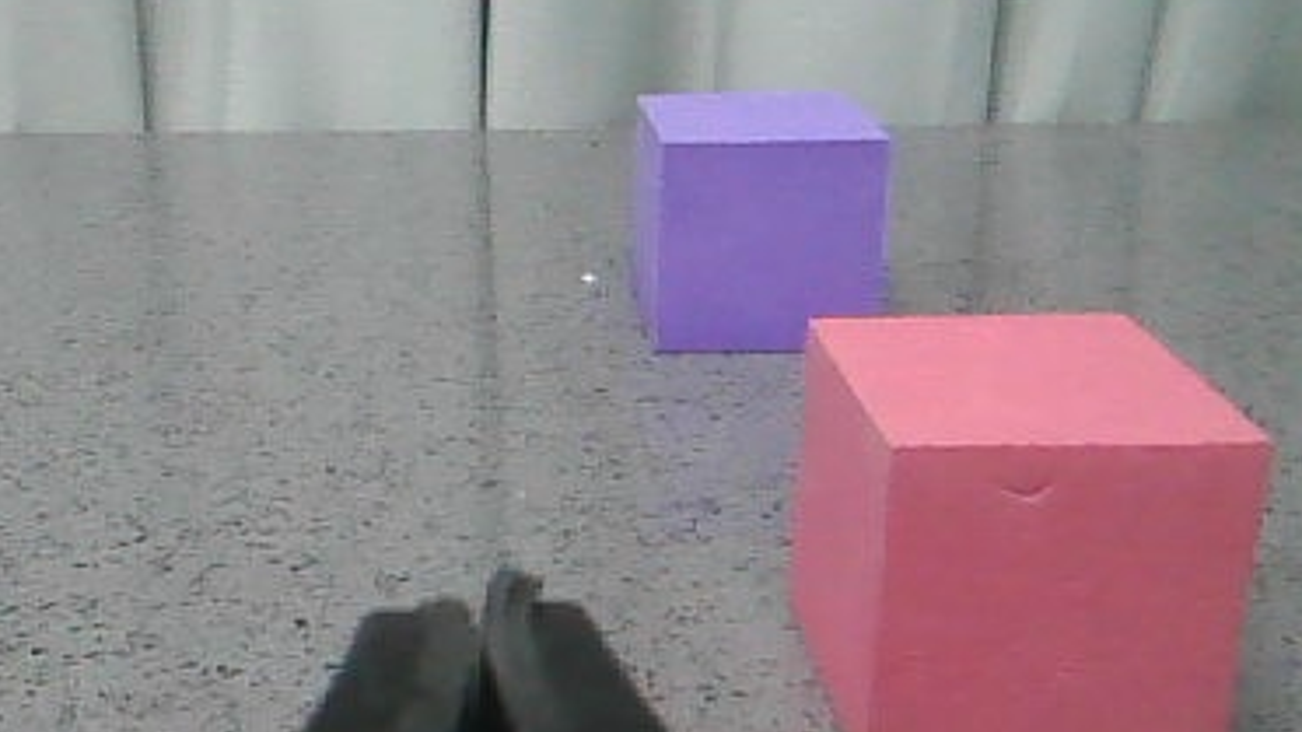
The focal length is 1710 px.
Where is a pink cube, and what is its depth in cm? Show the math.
Location: (1023, 488)
Edge pixels: (796, 546), (1254, 546)
Apparent size = 1254 − 796 = 458 px
Real size ≈ 7.8 cm
Distance = focal length × real size ÷ apparent size = 1710 × 7.8 ÷ 458 = 29.1 cm
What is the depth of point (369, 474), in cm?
39.9
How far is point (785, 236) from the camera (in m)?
0.459
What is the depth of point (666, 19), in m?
0.727
